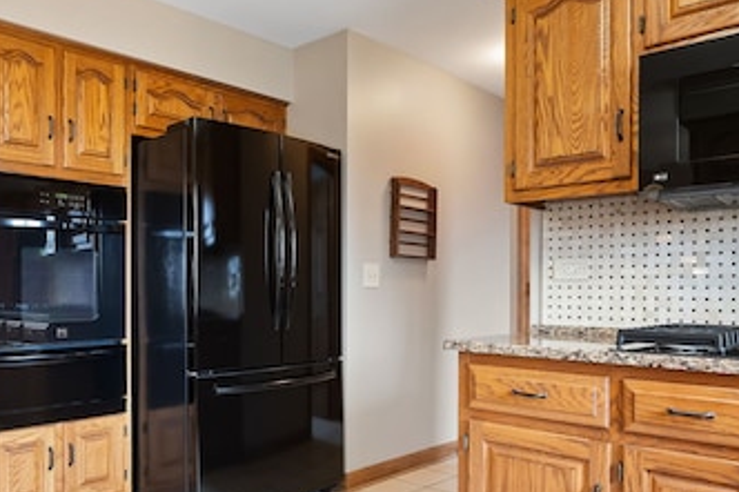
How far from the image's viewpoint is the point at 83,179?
296cm

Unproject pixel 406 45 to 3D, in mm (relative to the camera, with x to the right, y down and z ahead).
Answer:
(194, -1180, 3990)

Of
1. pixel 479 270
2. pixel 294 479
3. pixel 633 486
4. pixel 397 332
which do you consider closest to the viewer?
pixel 633 486

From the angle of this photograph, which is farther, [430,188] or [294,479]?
[430,188]

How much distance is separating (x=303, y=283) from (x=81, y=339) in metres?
1.13

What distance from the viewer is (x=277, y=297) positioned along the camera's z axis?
3111 mm

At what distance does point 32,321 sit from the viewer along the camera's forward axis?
8.85ft

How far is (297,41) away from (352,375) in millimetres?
1997

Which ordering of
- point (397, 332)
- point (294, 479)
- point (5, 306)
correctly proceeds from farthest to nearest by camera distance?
point (397, 332) → point (294, 479) → point (5, 306)

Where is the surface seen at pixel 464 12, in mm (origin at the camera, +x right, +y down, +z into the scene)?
(471, -1208, 3553)

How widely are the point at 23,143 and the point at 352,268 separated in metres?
1.79

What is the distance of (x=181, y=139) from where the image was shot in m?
2.93

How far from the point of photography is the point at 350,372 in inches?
140

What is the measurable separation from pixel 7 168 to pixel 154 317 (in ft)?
3.07

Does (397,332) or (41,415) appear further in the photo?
(397,332)

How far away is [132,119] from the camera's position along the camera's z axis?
3.18 m

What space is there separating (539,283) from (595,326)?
0.91 feet

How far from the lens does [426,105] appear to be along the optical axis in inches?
169

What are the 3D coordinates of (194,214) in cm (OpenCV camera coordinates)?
(-81, -14, 287)

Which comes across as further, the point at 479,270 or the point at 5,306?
the point at 479,270

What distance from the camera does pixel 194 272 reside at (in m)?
2.84

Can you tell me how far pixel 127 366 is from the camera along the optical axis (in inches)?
120

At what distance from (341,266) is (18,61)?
1.86 meters
